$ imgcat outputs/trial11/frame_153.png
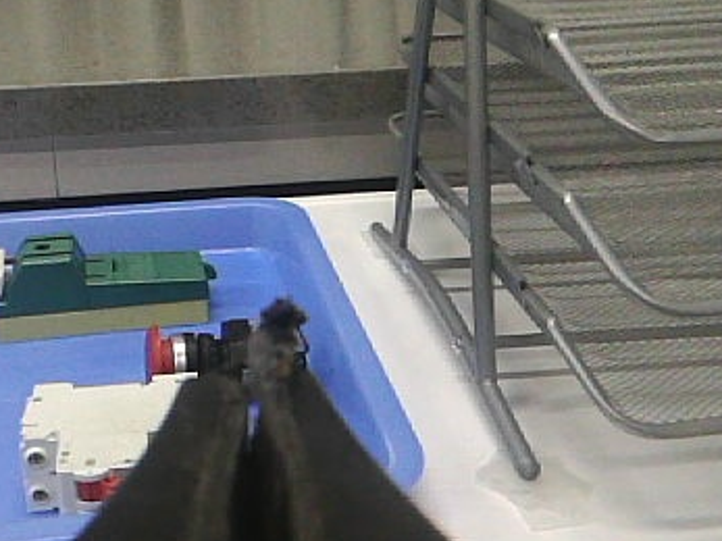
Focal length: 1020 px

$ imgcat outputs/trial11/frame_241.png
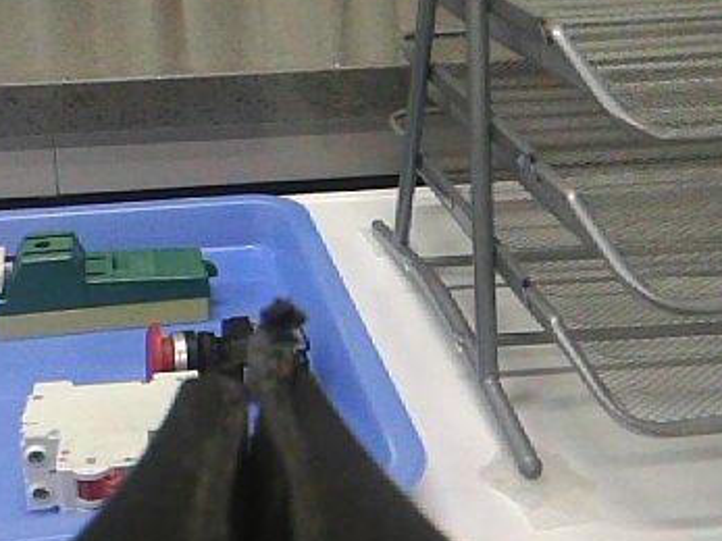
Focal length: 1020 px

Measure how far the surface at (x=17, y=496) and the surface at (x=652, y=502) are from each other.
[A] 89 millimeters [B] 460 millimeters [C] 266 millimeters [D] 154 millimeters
C
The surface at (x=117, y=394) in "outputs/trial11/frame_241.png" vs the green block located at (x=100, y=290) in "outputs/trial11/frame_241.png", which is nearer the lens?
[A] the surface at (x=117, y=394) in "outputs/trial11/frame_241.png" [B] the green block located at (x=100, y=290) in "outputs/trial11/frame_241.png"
A
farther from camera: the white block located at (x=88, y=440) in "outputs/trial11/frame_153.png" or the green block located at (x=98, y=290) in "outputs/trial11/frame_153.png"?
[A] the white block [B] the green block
B
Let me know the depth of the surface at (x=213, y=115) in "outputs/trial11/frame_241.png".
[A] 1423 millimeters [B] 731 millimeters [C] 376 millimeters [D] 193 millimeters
B
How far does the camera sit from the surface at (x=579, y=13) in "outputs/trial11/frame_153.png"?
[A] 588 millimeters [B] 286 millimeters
A
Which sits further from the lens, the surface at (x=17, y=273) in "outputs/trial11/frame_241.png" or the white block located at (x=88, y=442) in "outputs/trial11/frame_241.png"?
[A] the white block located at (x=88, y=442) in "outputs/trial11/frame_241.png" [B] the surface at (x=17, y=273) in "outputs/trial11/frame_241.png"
B
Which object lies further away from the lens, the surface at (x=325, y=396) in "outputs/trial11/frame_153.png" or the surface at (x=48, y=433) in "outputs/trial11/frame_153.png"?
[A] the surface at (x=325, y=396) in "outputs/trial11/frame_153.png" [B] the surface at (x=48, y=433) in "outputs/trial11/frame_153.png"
B
